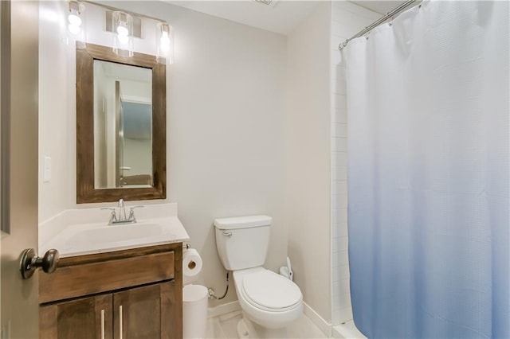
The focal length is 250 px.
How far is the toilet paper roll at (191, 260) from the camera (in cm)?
141.2
